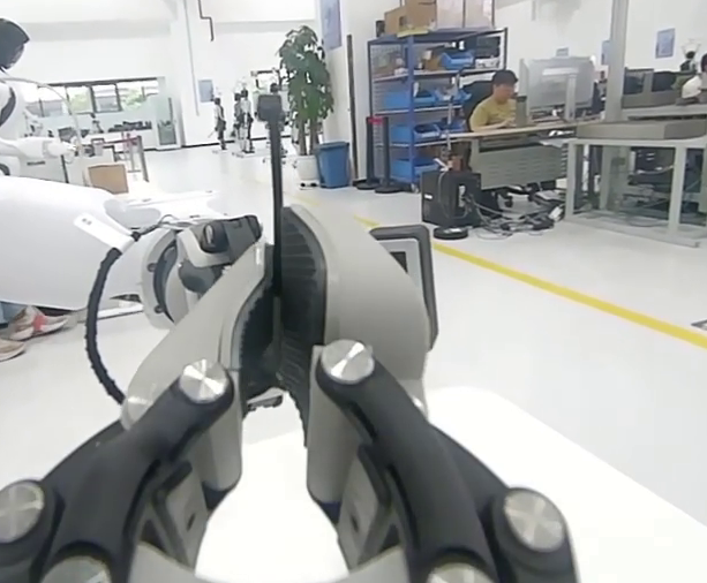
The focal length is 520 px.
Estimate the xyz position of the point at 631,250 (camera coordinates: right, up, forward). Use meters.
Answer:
(1.656, 0.282, 3.451)

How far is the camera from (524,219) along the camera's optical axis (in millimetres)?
4023

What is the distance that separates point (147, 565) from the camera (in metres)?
0.064

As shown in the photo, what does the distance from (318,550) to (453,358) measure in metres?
1.814

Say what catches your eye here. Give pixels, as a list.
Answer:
- zip tie (276, 166)

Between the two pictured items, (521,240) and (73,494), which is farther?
(521,240)

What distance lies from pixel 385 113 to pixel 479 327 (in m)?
3.471

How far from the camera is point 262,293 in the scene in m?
0.117

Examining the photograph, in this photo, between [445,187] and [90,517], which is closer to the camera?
[90,517]

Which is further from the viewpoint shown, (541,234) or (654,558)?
(541,234)

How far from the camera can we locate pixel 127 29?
6.170 metres

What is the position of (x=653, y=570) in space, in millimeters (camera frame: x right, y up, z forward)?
(215, -203, 448)

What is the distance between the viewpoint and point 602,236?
3753 millimetres

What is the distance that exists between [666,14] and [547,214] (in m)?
2.452

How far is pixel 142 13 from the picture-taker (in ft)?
20.283

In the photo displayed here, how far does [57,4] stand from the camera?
5768 mm

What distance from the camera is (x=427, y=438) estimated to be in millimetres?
81
